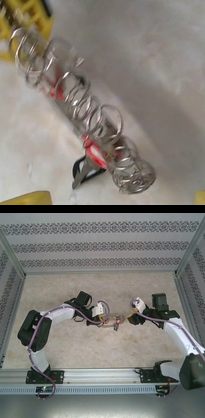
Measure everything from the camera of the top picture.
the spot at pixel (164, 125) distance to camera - 11 inches
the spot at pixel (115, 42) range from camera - 13 inches
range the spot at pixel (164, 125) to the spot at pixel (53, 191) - 5 inches
